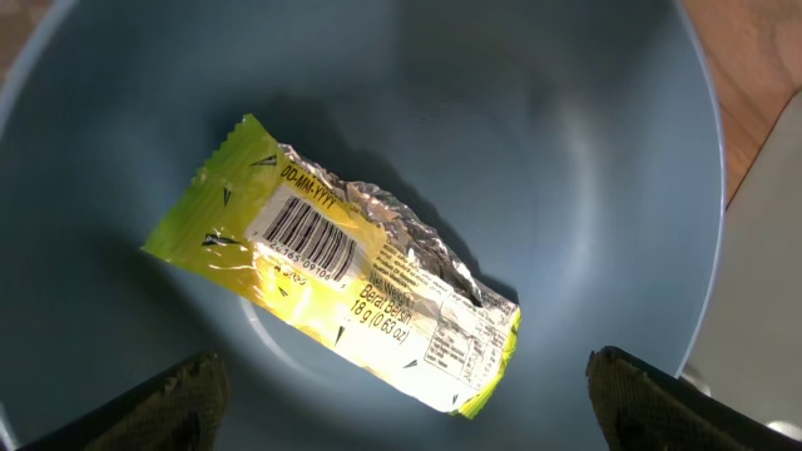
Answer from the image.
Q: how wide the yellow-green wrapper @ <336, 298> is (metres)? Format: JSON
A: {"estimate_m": 0.051}
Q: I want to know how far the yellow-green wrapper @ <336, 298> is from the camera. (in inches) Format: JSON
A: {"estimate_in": 4.6}
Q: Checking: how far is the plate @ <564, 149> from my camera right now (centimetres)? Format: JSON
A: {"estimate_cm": 15.3}
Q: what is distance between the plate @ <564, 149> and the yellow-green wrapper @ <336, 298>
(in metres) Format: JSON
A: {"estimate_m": 0.101}
